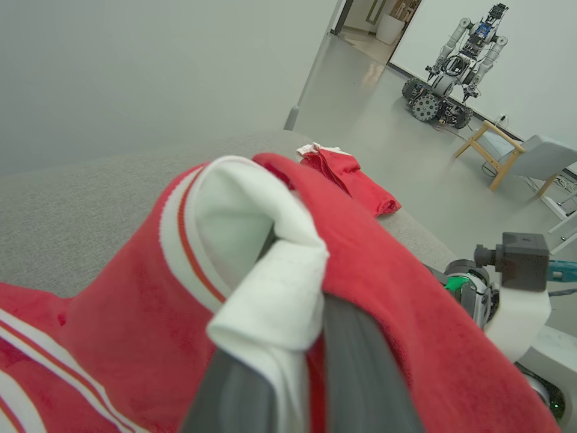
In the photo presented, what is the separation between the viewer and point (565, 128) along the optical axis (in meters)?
2.889

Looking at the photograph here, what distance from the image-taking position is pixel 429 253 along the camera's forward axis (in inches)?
19.54

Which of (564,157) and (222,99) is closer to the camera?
(222,99)

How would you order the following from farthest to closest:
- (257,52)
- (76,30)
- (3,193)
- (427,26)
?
(427,26)
(257,52)
(76,30)
(3,193)

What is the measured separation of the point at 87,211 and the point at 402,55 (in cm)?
420.8

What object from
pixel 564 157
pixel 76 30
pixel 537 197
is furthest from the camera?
pixel 537 197

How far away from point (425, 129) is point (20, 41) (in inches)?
119.40

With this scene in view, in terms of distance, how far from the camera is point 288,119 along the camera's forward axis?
3.601ft

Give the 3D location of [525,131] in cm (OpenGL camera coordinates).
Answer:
(263.4, 94.7, -311.9)

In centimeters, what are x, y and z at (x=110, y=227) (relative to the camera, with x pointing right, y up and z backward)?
(-18.4, -1.1, -30.3)

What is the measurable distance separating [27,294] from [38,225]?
83 millimetres

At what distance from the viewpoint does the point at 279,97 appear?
3.230ft

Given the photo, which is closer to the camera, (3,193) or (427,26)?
(3,193)

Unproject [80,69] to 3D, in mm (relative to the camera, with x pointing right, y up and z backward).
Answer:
(-385, 272, -522)

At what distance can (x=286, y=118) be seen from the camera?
3.601 ft

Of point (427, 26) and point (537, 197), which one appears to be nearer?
point (537, 197)

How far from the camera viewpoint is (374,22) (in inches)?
157.18

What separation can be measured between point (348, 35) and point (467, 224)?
343.3 cm

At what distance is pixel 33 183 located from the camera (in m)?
0.318

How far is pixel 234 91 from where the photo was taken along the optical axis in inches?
32.47

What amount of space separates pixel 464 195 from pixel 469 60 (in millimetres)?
1574

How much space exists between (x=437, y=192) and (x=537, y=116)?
83.50 inches

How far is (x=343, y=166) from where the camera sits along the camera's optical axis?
1.664 ft
